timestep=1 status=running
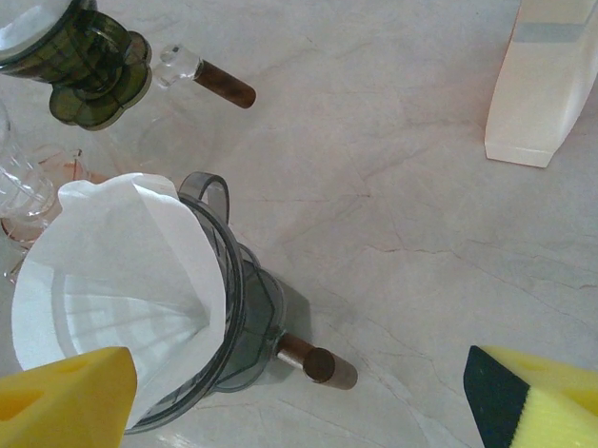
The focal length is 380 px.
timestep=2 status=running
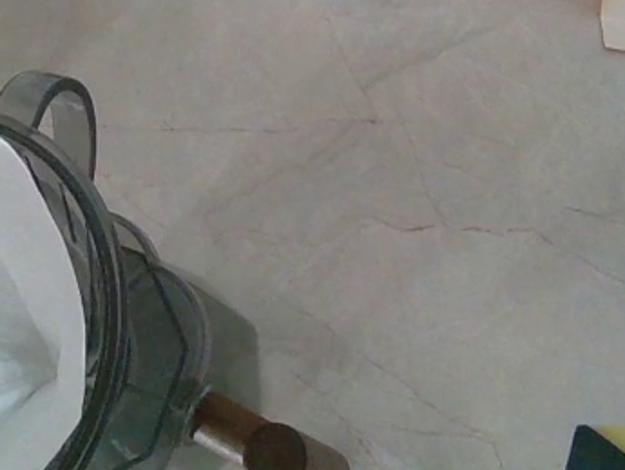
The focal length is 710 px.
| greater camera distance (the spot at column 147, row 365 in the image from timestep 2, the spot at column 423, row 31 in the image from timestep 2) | The spot at column 423, row 31 in the image from timestep 2. |
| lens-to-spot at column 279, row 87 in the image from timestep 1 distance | 15.8 inches. |
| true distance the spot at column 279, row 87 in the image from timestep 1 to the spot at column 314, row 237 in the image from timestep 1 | 6.9 inches. |
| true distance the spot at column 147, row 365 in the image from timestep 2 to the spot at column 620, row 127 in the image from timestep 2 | 8.6 inches. |
